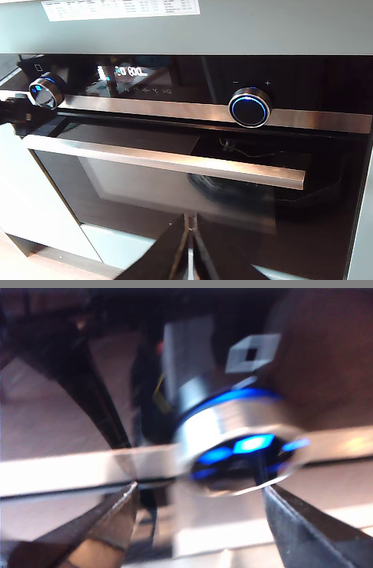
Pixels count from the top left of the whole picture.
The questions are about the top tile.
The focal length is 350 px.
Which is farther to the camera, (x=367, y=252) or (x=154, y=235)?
(x=154, y=235)

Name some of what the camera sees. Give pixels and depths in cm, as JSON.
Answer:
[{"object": "oven", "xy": [188, 187], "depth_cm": 62.9}]

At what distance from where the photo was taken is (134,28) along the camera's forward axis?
432 millimetres

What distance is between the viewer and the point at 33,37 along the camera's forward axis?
0.51 m

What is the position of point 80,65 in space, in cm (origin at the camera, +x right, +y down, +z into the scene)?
(-15.8, -11.1, 52.2)

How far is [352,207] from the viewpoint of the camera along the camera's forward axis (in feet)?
1.71

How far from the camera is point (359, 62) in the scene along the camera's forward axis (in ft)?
1.19

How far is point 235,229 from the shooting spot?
0.67m

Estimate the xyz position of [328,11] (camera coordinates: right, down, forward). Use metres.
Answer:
(0.133, -0.121, 0.332)

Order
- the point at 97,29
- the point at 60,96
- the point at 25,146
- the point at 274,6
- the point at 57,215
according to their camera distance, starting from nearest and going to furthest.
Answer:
1. the point at 274,6
2. the point at 97,29
3. the point at 60,96
4. the point at 25,146
5. the point at 57,215

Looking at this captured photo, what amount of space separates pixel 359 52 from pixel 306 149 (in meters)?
0.16

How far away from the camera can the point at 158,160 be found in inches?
21.86

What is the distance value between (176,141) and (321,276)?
16.33 inches

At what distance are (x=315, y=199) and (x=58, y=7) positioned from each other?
0.45m

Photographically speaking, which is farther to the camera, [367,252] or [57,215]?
[57,215]

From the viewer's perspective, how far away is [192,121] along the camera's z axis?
51.9 cm

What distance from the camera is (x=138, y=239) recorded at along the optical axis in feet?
2.82

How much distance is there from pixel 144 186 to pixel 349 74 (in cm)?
42.7
